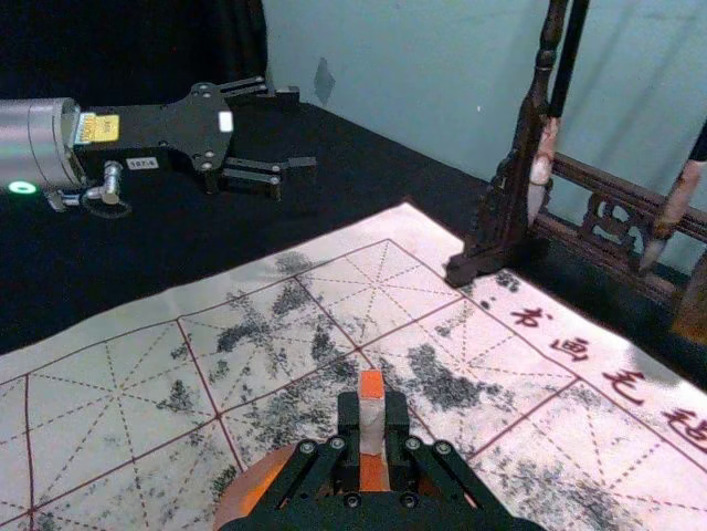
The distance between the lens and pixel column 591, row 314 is 31.0 cm.
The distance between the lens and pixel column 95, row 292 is 35.6 cm.
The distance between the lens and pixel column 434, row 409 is 25.6 cm.
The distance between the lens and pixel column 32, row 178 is 26.3 cm.
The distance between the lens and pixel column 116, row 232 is 42.8 cm.
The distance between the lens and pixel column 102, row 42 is 73.3 cm.
